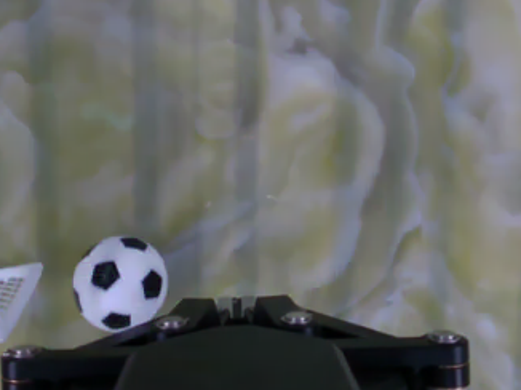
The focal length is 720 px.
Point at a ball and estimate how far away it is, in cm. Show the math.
Location: (122, 282)
Opposite edges: (74, 284), (167, 284)
Size in pixels = 167 - 74 = 93 px
True size ≈ 3.4 cm
Distance = focal length × true size / size in pixels = 720 × 3.4 / 93 = 26.3 cm
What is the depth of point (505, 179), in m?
0.288
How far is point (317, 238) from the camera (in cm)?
29.1
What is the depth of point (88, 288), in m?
0.263
